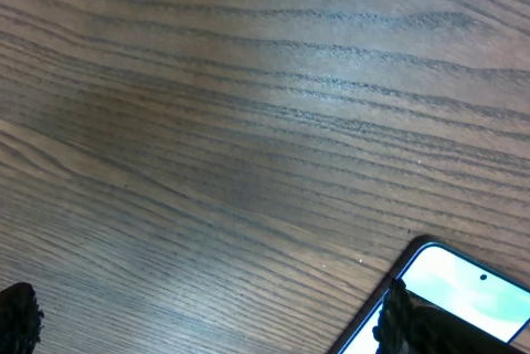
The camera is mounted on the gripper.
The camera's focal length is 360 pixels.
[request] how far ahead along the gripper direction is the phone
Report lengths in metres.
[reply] around 0.070 m
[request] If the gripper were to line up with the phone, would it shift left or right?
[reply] right
